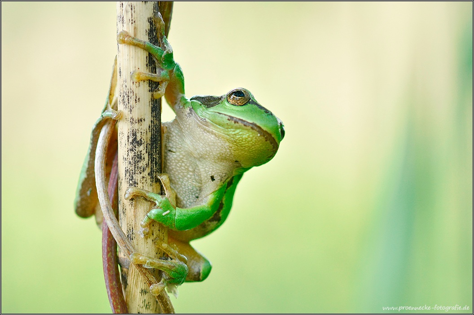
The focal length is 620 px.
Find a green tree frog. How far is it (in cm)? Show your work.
Position in the image: (197, 161)
Edge pixels: (159, 15), (178, 282)
Size in the image = √((178 − 159)² + (282 − 15)²) = 268 px
Physical size ≈ 4.2 cm
Distance = focal length × physical size / size in the image = 620 × 4.2 / 268 = 9.7 cm
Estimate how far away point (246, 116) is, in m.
0.10
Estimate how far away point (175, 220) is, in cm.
9.2
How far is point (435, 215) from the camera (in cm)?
11.1
